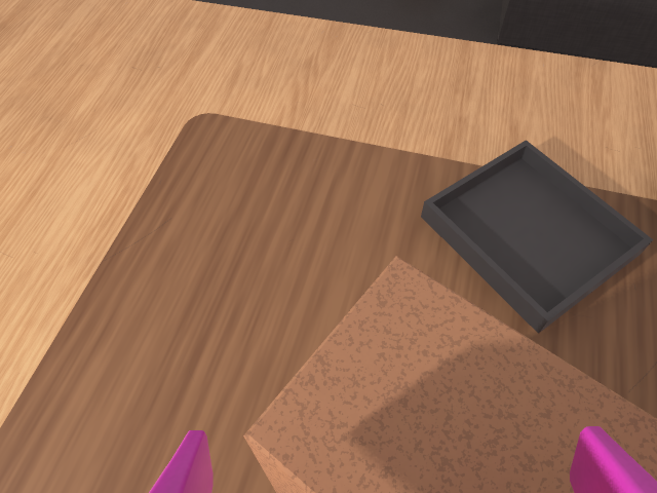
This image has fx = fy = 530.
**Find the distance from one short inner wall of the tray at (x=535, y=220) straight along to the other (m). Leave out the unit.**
0.09

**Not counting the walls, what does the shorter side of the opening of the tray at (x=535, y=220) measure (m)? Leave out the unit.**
0.08

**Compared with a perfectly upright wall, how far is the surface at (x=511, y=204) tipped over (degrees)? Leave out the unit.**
90

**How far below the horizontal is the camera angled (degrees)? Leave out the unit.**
57

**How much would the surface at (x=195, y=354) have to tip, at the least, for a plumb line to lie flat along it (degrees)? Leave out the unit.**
90

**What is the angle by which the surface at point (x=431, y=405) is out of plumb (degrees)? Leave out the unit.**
90

